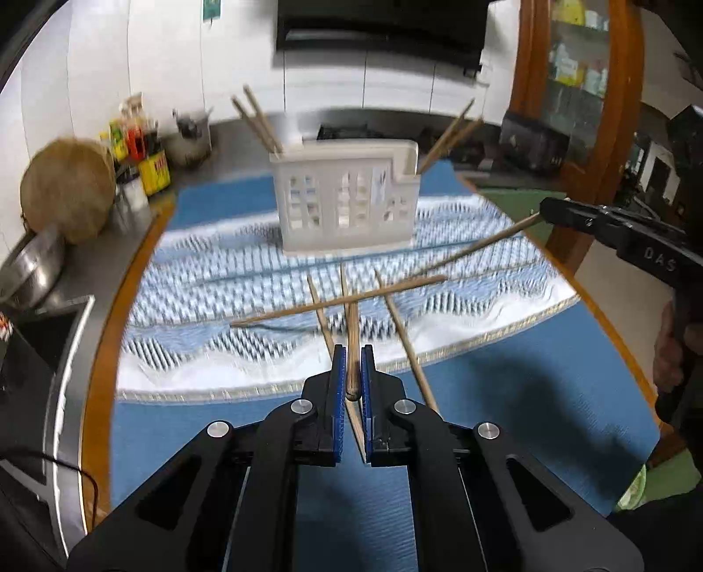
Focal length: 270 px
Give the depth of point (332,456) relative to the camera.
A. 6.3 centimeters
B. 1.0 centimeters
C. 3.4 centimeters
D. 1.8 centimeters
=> A. 6.3 centimeters
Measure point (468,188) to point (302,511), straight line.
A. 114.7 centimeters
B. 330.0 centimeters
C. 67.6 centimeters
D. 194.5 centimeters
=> C. 67.6 centimeters
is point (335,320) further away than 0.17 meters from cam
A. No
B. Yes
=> B. Yes
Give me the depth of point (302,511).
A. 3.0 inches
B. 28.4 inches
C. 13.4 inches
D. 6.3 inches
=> D. 6.3 inches
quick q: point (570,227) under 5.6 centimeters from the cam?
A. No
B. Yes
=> A. No
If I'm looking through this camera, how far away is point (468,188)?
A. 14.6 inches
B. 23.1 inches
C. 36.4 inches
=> B. 23.1 inches
